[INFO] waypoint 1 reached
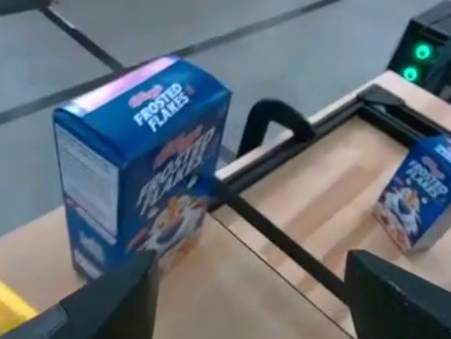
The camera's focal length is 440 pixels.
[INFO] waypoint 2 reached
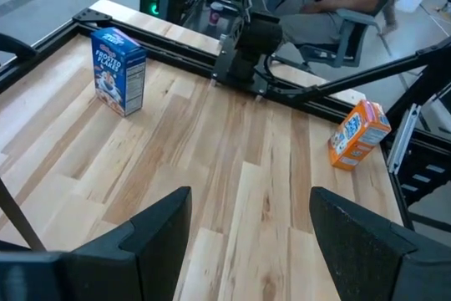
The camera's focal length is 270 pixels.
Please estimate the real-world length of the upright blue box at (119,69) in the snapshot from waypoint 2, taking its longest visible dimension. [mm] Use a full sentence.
Measured end to end, the upright blue box at (119,69) in the snapshot from waypoint 2 is approximately 136 millimeters.
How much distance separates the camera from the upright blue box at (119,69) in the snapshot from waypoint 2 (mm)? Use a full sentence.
As far as I can tell, the upright blue box at (119,69) in the snapshot from waypoint 2 is 405 millimeters from the camera.
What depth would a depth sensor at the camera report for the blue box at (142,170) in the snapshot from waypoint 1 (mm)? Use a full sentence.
Relative to the camera, the blue box at (142,170) in the snapshot from waypoint 1 sits at a depth of 177 millimeters.
